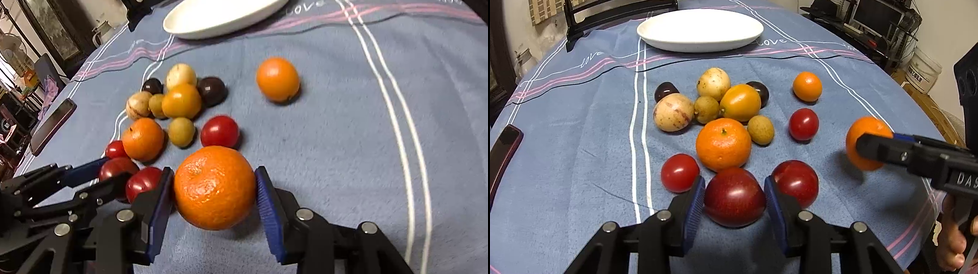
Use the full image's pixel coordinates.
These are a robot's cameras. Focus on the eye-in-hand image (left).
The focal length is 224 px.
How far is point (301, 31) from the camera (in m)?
0.25
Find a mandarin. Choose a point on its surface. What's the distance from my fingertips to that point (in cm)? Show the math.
Where the fingertips would meet: at (218, 177), depth ≈ 12.9 cm
Mandarin: at (214, 187), depth ≈ 9.9 cm
Forward = object depth − fingertip depth = 9.9 − 12.9 = -3.0 cm
Right of the fingertips ≈ -0.2 cm
Down from the fingertips ≈ -0.3 cm
Total distance = √(forward² + right² + down²) = √((-3.0)² + (-0.2)² + (-0.3)²) = 3.0 cm
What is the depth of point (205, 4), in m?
0.44
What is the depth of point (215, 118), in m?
0.18
